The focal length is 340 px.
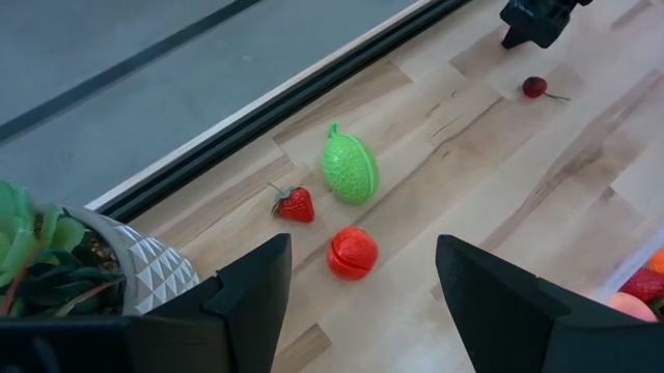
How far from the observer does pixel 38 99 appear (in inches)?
53.87

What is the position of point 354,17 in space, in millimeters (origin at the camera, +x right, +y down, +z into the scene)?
(90, -800, 1547)

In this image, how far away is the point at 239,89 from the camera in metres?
1.381

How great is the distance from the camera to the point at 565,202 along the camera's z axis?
33.9 cm

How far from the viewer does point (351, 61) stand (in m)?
0.385

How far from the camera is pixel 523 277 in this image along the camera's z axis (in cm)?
7.4

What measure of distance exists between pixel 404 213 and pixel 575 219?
6.79 inches

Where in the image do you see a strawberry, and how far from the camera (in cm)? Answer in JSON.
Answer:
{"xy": [294, 203], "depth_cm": 30.3}

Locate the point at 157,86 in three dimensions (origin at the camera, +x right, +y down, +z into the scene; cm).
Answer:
(-74.1, -43.1, 139.0)

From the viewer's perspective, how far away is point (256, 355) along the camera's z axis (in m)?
0.073

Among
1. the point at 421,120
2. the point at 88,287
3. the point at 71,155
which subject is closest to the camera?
the point at 88,287

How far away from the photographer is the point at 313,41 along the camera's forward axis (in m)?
1.484

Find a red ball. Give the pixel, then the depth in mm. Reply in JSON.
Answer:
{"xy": [353, 254], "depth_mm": 277}

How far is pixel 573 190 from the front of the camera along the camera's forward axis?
0.344 meters

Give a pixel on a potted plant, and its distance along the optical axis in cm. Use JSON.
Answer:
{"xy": [62, 258], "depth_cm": 16.1}

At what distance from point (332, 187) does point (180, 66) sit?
4.593 ft

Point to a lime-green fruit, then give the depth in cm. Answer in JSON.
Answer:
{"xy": [349, 169], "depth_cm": 30.3}

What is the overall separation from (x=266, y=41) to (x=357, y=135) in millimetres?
1311

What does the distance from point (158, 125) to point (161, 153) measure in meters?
0.131

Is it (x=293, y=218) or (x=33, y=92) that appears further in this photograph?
(x=33, y=92)

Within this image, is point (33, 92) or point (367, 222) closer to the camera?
point (367, 222)
